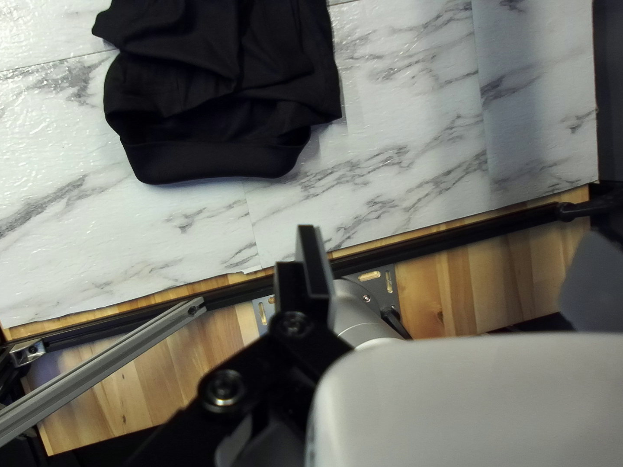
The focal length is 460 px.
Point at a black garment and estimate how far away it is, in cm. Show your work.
Location: (222, 78)
Edge pixels: (104, 93), (338, 80)
Span in the image = √((338 − 104)² + (93 − 80)²) = 234 px
Real span ≈ 25.1 cm
Distance from the camera = focal length × real span ÷ span in the image = 460 × 25.1 ÷ 234 = 49.3 cm
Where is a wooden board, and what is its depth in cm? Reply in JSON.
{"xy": [476, 287], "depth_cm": 61.1}
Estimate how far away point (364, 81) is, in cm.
53.0
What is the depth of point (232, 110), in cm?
49.9
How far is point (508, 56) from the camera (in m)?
0.552
